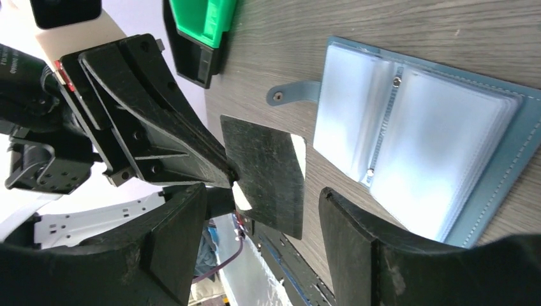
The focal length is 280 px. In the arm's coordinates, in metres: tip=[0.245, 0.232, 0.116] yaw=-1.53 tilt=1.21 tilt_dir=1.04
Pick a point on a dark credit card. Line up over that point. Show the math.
Dark credit card: pixel (268, 172)
Spot straight below the gripper: (290, 183)
Error right in the image ≈ -0.012 m
Error up in the image ≈ 0.004 m
Image right, in the arm's axes = (cos(yaw), sin(yaw)) = (cos(-1.53), sin(-1.53)) = (0.041, -0.999)
Image up, in the arm's axes = (-sin(yaw), cos(yaw)) = (0.999, 0.041)
Move = error right * image right + error up * image up = -0.012 * (0.041, -0.999) + 0.004 * (0.999, 0.041) = (0.004, 0.012) m
New position = tip + move = (0.245, 0.232) + (0.004, 0.012) = (0.249, 0.244) m
Distance to move = sqrt(0.004^2 + 0.012^2) = 0.013 m
Lined up to begin with (within 0.02 m)? 0.013 < 0.02, so yes
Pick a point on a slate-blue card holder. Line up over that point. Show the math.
Slate-blue card holder: pixel (434, 160)
Spot straight below the gripper: (290, 183)
Error right in the image ≈ 0.030 m
Error up in the image ≈ 0.013 m
Image right, in the arm's axes = (cos(yaw), sin(yaw)) = (cos(-1.53), sin(-1.53)) = (0.041, -0.999)
Image up, in the arm's axes = (-sin(yaw), cos(yaw)) = (0.999, 0.041)
Move = error right * image right + error up * image up = 0.030 * (0.041, -0.999) + 0.013 * (0.999, 0.041) = (0.014, -0.029) m
New position = tip + move = (0.245, 0.232) + (0.014, -0.029) = (0.259, 0.203) m
Distance to move = sqrt(0.014^2 + (-0.029)^2) = 0.032 m
Lined up to begin with (within 0.02 m)? 0.032 >= 0.02, so no
